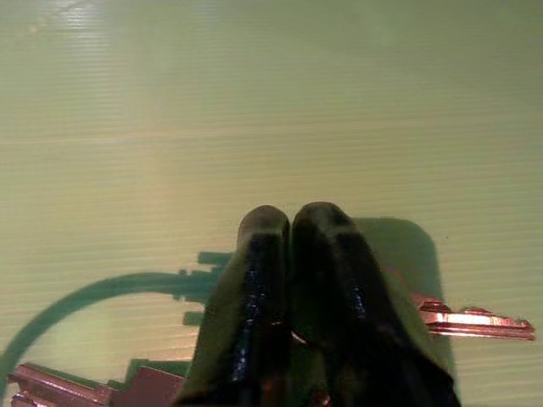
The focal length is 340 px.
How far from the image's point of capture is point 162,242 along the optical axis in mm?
104

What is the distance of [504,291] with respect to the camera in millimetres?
101

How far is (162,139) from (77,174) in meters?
0.03

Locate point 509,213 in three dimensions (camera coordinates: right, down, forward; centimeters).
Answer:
(8.0, 0.4, 11.3)

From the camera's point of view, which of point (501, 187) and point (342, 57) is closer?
point (501, 187)

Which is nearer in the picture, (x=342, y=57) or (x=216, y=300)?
(x=216, y=300)

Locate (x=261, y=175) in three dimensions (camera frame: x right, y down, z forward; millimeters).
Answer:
(-2, -9, 115)

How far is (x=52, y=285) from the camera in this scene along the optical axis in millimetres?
98

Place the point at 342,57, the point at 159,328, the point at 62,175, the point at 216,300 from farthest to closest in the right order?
1. the point at 342,57
2. the point at 62,175
3. the point at 159,328
4. the point at 216,300

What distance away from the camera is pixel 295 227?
0.11 metres

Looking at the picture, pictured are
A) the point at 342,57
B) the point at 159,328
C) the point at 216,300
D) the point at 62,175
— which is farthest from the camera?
the point at 342,57

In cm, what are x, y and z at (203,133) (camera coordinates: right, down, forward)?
(-2.4, -2.4, 12.5)

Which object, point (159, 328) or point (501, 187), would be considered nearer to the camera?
point (159, 328)

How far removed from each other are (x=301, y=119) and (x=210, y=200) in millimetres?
47

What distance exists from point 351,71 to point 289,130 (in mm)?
41

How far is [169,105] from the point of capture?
0.428 feet

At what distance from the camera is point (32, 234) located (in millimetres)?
104

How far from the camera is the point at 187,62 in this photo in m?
0.14

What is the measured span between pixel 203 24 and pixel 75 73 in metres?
0.06

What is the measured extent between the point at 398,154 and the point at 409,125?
0.01 metres

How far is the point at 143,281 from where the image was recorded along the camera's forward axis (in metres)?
0.10

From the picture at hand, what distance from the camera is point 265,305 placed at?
0.06 m

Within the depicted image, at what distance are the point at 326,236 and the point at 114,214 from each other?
68 mm
